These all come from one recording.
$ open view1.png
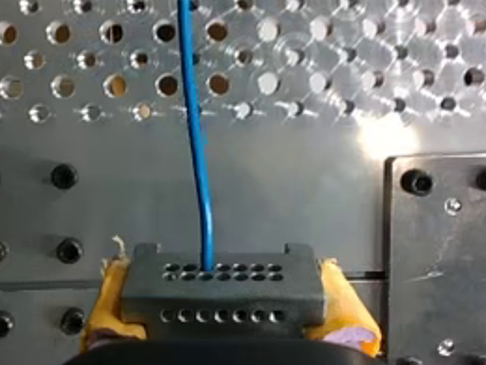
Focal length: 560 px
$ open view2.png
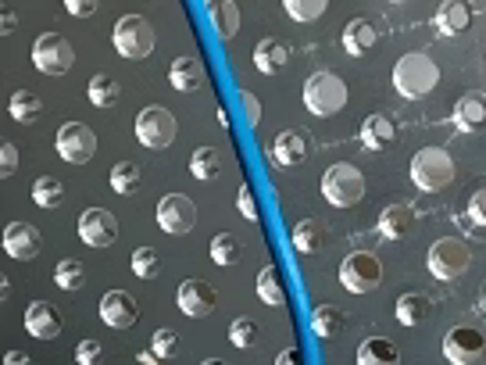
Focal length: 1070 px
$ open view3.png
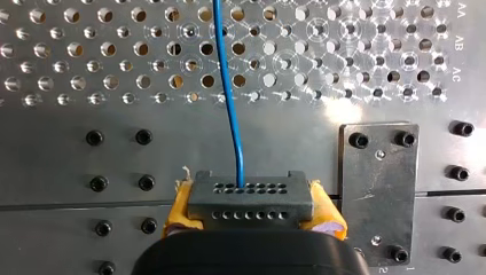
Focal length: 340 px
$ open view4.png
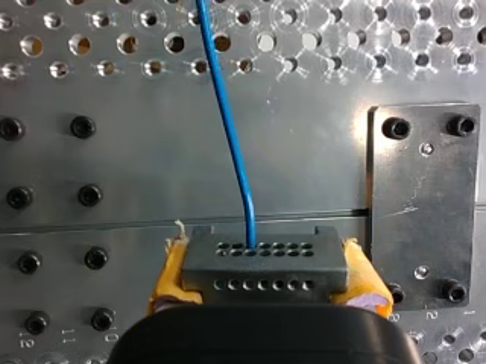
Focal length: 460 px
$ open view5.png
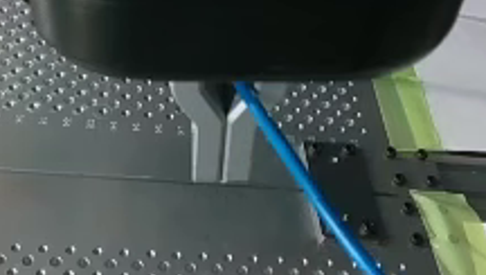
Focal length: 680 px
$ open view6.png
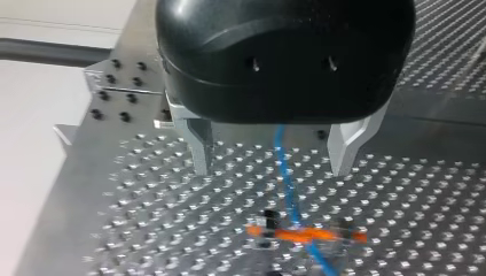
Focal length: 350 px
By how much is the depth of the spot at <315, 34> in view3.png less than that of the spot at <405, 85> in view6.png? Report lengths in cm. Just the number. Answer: 25.1
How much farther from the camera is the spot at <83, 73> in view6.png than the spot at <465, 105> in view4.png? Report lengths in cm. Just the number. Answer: 24.3
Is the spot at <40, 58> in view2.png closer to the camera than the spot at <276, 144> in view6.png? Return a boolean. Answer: true
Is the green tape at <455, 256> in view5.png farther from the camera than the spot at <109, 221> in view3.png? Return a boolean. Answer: true
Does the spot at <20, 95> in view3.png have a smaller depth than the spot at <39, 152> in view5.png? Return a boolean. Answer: true
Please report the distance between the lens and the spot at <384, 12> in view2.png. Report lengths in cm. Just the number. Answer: 22.7
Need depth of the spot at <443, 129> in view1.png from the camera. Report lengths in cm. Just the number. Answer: 23.0
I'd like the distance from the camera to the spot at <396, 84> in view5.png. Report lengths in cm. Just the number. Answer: 69.6
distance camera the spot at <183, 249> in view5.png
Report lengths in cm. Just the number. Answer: 52.1
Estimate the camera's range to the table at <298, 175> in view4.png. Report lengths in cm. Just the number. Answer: 21.3
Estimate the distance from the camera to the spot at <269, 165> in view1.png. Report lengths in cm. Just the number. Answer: 22.6
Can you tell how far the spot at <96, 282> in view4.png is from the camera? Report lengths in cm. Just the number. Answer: 21.7
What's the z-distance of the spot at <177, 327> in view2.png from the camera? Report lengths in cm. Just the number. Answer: 25.3
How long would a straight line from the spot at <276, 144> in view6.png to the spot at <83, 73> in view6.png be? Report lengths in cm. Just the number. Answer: 27.1
